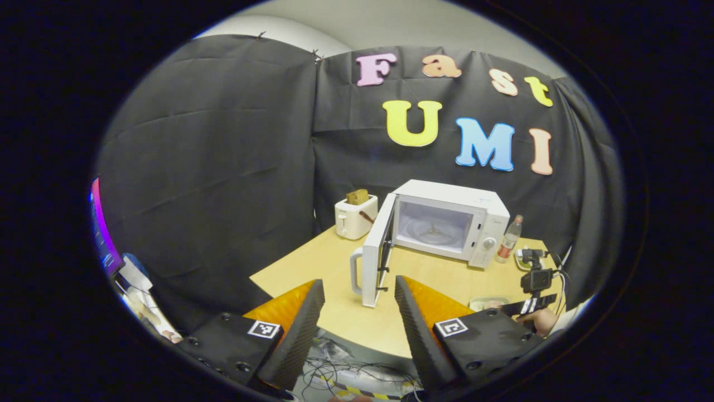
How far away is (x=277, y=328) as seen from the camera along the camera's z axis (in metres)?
0.062

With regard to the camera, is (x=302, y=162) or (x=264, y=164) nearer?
(x=264, y=164)

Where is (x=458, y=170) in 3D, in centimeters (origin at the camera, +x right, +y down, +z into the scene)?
(58.3, -22.3, 88.9)

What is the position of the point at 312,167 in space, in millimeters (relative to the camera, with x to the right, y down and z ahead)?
(-307, -285, 1157)

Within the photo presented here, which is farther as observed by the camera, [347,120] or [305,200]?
[305,200]

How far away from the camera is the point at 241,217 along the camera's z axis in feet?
2.598

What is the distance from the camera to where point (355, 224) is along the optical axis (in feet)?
2.533

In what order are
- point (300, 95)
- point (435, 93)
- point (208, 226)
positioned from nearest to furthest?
1. point (208, 226)
2. point (435, 93)
3. point (300, 95)

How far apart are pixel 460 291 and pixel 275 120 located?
1255mm

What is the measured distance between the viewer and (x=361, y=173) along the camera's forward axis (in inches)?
43.47

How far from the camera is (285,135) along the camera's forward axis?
0.933 meters

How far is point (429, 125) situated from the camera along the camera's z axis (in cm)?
86.3

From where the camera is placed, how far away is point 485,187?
0.838m

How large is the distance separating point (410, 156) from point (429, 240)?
1.833ft

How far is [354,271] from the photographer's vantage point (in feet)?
1.290

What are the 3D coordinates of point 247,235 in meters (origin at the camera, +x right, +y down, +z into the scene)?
(-0.600, 0.193, 0.827)

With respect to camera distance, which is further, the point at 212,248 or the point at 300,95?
the point at 300,95

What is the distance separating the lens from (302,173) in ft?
3.593

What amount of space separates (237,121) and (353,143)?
70.8 centimetres

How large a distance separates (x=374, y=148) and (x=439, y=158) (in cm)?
39.4

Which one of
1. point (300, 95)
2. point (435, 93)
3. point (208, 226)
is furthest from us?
point (300, 95)

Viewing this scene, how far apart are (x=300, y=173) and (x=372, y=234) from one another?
0.862 metres

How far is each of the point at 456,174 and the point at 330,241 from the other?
0.803 metres
